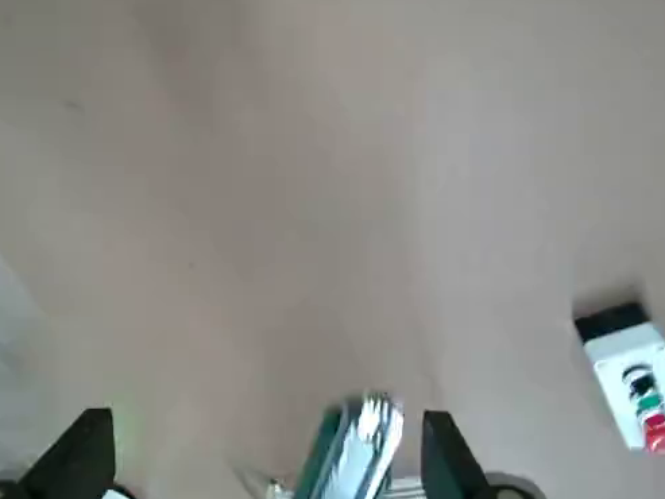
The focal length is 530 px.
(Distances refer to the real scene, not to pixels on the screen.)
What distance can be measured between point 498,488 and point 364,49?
0.397 metres

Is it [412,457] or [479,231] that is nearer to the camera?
[479,231]

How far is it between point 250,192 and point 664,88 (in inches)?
14.67

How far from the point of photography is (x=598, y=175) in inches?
19.60

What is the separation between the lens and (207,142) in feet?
1.596

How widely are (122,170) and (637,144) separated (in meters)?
0.480

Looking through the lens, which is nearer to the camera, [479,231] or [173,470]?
[479,231]

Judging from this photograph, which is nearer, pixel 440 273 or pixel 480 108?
pixel 480 108

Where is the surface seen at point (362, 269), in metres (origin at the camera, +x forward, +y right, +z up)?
(0.563, 0.031, -0.021)

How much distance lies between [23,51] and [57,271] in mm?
245

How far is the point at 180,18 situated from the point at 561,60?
31.7cm

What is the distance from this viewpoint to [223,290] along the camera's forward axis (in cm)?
58.5

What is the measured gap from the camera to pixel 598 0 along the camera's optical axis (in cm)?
41.6

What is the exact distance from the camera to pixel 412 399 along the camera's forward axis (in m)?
0.675

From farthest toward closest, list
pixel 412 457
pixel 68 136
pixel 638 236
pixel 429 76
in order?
pixel 412 457, pixel 638 236, pixel 68 136, pixel 429 76

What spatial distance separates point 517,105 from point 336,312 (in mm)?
285

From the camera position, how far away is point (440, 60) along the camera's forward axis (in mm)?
442

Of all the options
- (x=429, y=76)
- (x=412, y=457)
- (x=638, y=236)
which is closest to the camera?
(x=429, y=76)

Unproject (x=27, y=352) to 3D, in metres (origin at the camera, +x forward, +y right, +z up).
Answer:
(0.651, -0.395, -0.134)

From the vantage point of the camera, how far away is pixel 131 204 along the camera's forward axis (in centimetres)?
52.6

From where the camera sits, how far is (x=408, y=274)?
56.6 centimetres

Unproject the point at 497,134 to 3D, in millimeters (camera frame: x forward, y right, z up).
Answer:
(477, 147, 103)

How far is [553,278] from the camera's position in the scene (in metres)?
0.565
